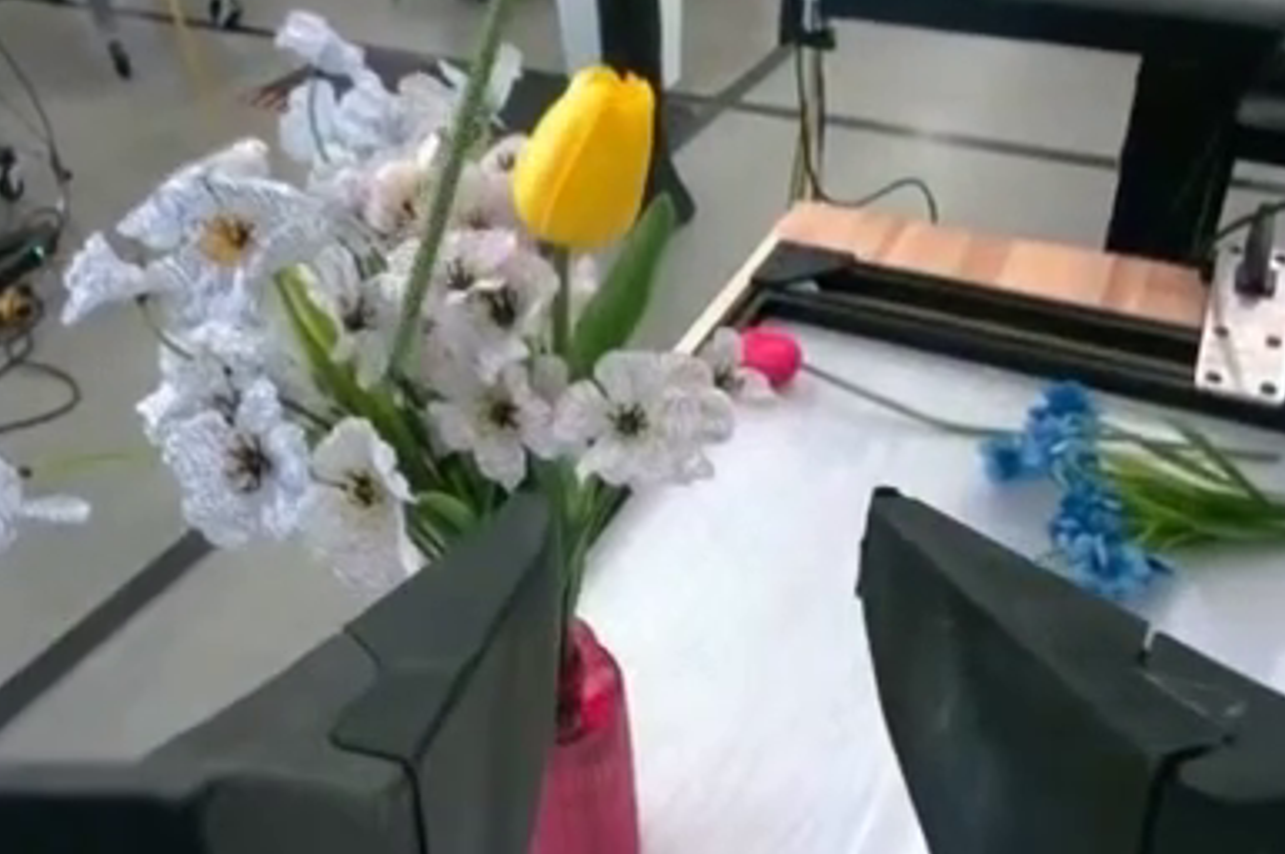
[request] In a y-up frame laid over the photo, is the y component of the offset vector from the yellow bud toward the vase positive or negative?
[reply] Negative
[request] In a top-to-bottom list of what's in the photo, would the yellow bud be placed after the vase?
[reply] No
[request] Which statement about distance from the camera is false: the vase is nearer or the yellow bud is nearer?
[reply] The vase is nearer
